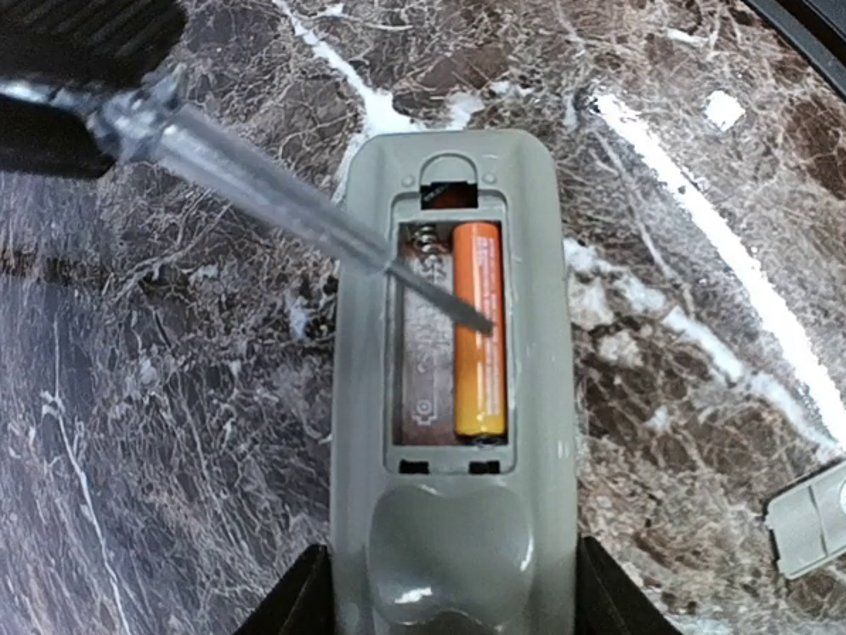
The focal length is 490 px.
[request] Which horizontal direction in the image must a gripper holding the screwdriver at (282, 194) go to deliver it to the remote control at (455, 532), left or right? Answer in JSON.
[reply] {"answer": "right"}
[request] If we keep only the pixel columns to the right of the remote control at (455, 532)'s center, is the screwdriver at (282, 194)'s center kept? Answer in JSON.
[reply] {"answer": "no"}
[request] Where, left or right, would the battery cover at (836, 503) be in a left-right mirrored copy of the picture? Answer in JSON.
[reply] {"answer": "left"}
